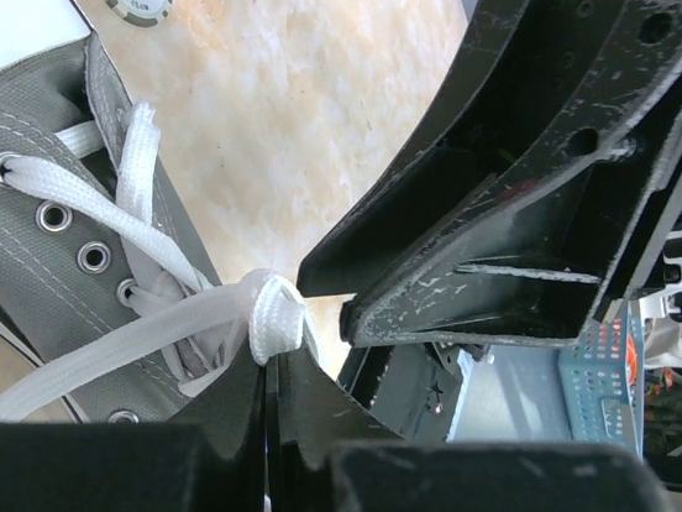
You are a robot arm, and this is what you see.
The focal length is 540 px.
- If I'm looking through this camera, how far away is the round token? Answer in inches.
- approx. 8.6 inches
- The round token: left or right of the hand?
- left
